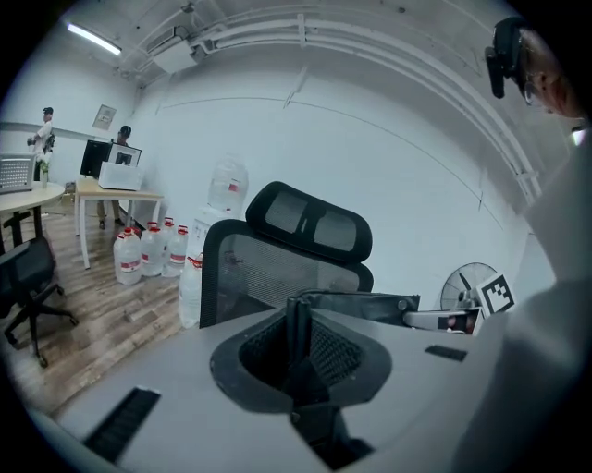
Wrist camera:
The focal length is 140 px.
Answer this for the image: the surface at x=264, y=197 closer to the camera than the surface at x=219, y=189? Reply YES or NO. YES
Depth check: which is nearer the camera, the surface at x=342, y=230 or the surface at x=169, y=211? The surface at x=342, y=230
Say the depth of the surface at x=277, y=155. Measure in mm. 1228 mm
